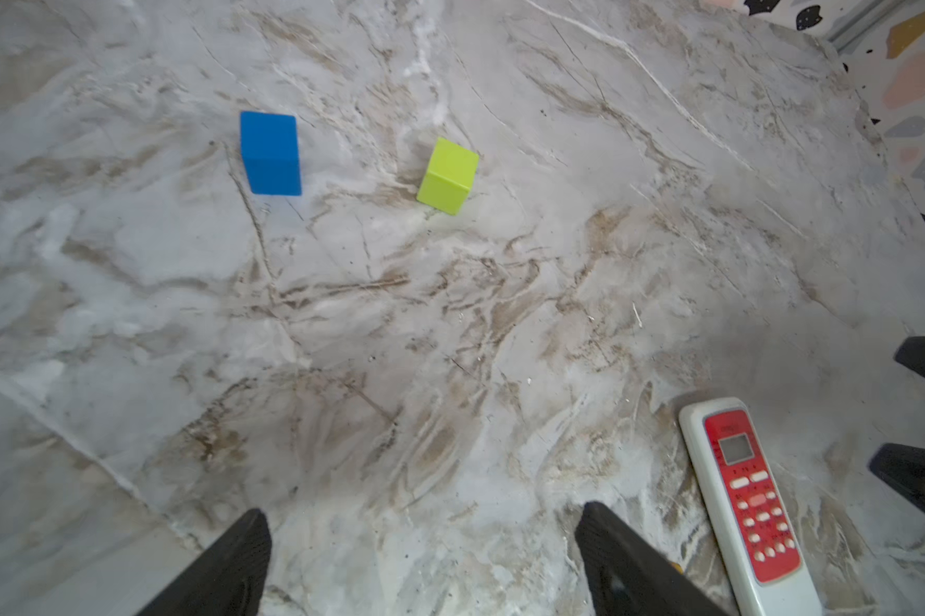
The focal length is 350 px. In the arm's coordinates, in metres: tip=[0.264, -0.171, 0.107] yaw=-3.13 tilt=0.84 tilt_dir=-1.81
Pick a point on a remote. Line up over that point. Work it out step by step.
Remote: at (751, 524)
Spot straight below the gripper: (367, 496)
Offset right in the picture ≈ 0.242 m
Offset up in the picture ≈ -0.020 m
Picture right, in the arm's axes = (cos(yaw), sin(yaw)) = (cos(-3.13), sin(-3.13)) = (-1.000, -0.012)
Picture up, in the arm's axes = (-sin(yaw), cos(yaw)) = (0.012, -1.000)
Move = offset right × picture right + offset up × picture up = 0.242 × (-1.000, -0.012) + (-0.020) × (0.012, -1.000) = (-0.242, 0.017) m
Goal = tip + move = (0.264, -0.171) + (-0.242, 0.017) = (0.022, -0.154) m
Length of the move = √((-0.242)² + 0.017²) = 0.243 m
Lined up to begin with (within 0.02 m)? 0.243 ≥ 0.02, so no
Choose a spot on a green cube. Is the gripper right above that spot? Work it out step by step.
Green cube: at (445, 187)
Spot straight below the gripper: (367, 496)
Offset right in the picture ≈ 0.039 m
Offset up in the picture ≈ 0.173 m
Picture right, in the arm's axes = (cos(yaw), sin(yaw)) = (cos(-3.13), sin(-3.13)) = (-1.000, -0.012)
Picture up, in the arm's axes = (-sin(yaw), cos(yaw)) = (0.012, -1.000)
Move = offset right × picture right + offset up × picture up = 0.039 × (-1.000, -0.012) + 0.173 × (0.012, -1.000) = (-0.037, -0.173) m
Goal = tip + move = (0.264, -0.171) + (-0.037, -0.173) = (0.227, -0.344) m
Length of the move = √((-0.037)² + (-0.173)²) = 0.177 m
Lined up (within 0.02 m)? 0.177 ≥ 0.02, so no
